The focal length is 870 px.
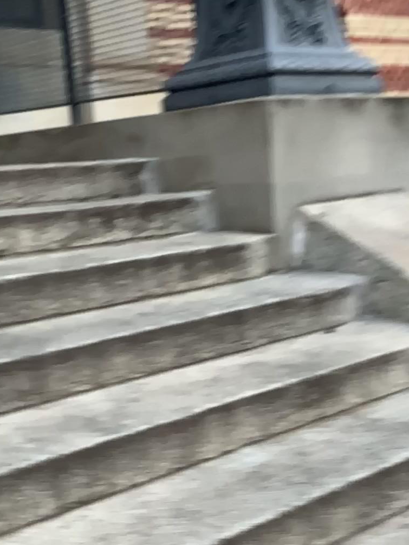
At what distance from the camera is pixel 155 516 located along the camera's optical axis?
5.80ft

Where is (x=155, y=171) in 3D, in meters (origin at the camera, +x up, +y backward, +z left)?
(0.39, -3.37, 0.19)

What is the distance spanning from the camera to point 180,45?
3915mm

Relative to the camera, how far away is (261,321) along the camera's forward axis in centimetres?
261

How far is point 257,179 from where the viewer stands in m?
3.04

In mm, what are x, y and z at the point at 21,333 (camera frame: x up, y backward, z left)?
(-155, -2196, 461)

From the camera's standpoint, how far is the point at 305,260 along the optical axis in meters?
2.99

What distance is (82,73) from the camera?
14.7 ft

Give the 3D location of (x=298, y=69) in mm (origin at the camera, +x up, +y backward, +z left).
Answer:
(745, -3257, -345)

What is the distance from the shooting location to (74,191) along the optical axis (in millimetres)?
3078

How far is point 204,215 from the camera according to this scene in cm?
316

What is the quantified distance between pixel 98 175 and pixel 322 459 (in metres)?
1.57

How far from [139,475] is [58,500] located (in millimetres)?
194

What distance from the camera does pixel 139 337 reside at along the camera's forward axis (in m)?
2.44
